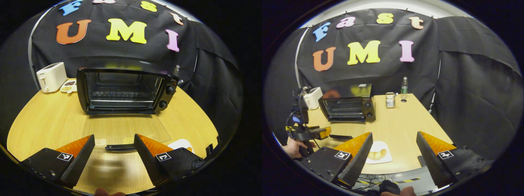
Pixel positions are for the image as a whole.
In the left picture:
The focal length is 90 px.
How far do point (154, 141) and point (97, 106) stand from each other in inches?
8.96

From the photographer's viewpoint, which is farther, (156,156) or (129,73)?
(129,73)

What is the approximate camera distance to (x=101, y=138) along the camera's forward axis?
0.214 metres

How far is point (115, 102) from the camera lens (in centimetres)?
31.3

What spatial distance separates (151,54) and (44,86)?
81.5 centimetres

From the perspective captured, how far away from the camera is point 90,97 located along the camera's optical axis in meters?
0.273

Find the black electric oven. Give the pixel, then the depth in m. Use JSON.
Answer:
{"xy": [122, 91], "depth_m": 0.387}

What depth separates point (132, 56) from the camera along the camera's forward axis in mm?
631

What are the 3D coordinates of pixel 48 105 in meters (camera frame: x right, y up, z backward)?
(-0.360, -0.036, -0.255)

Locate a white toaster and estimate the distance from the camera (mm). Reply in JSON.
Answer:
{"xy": [51, 77], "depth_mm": 291}

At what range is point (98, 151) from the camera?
176 millimetres

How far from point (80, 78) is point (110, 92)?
170mm

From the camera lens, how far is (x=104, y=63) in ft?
0.828

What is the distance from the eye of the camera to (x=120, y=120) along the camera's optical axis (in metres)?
0.287

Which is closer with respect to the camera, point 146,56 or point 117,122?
point 117,122

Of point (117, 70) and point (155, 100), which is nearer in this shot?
point (117, 70)

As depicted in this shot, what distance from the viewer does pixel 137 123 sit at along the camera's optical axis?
289 mm

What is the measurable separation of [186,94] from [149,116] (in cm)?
43.9

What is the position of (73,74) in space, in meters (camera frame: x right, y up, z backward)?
(-0.444, 0.219, -0.557)
